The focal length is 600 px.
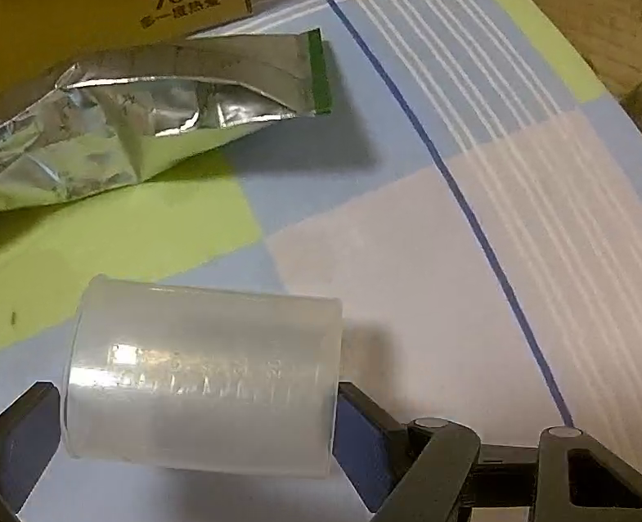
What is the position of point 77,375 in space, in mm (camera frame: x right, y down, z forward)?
(-54, 26, 128)

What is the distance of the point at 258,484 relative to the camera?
7.59 inches

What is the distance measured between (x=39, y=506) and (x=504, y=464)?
0.565ft

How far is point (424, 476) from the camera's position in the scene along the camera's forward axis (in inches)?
3.24

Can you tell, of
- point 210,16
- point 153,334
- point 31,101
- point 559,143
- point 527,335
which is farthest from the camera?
point 210,16

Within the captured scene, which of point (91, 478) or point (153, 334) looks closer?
point (153, 334)

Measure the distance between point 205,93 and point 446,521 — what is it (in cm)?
16.2

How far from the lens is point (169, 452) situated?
13.2 cm

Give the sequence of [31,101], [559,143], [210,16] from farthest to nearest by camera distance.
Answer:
1. [210,16]
2. [559,143]
3. [31,101]

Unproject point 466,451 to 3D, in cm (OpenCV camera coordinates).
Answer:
(2.3, 2.9, 9.0)

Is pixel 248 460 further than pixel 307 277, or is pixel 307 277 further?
pixel 307 277

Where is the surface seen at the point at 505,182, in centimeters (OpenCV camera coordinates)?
(7.2, -2.9, 23.0)

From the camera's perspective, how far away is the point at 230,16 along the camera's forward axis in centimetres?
26.7

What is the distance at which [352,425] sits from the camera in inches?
4.77

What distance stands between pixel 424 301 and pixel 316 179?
0.206 ft

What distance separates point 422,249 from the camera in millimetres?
222

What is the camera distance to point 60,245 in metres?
0.231

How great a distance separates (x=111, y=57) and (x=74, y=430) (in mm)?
126

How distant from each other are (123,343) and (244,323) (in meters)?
0.028

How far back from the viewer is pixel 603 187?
22.6 centimetres

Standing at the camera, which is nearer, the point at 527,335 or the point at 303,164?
the point at 527,335

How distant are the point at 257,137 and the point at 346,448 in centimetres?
15.4

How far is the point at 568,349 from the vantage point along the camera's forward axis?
20.4 cm
